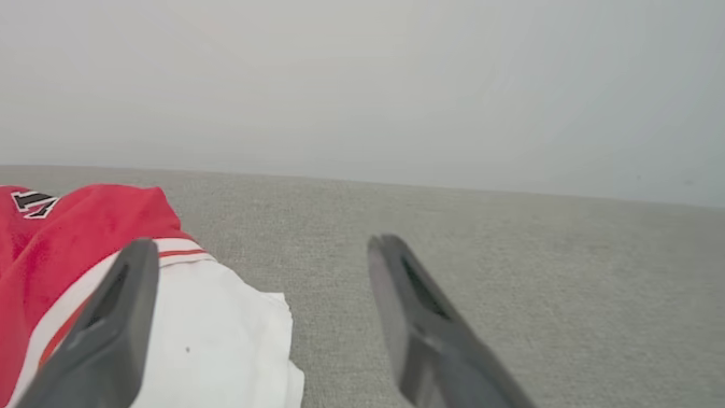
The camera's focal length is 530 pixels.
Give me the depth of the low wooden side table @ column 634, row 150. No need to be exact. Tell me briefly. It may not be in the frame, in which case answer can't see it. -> can't see it
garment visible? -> Yes
